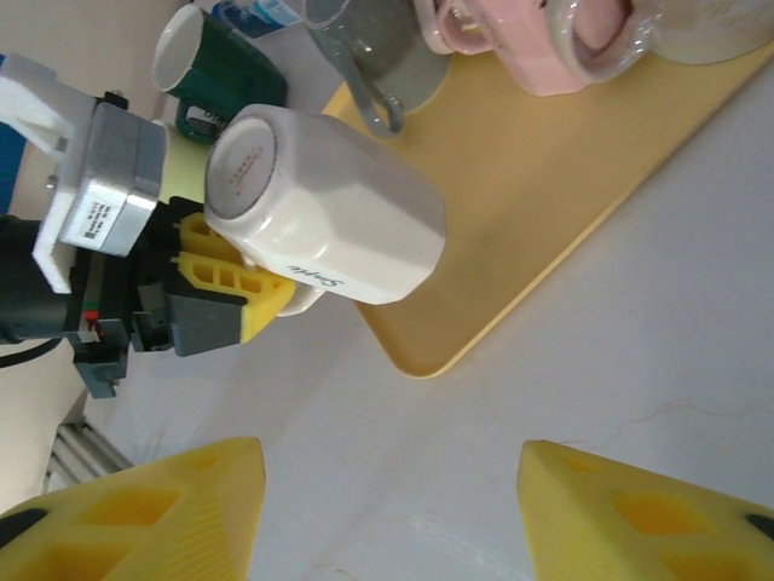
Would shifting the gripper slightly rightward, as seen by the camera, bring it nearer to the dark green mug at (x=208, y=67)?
no
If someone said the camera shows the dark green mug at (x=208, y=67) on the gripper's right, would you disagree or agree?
disagree
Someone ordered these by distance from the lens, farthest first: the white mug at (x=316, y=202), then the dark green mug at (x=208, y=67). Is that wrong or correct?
wrong
